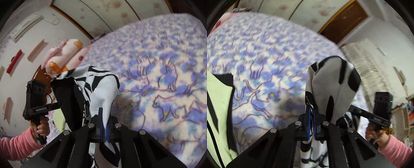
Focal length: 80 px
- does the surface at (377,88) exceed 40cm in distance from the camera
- Yep.
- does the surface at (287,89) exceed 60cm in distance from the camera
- Nope.
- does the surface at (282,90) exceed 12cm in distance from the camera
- Yep.
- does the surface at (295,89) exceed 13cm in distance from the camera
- Yep.
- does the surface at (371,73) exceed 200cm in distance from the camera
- Nope.
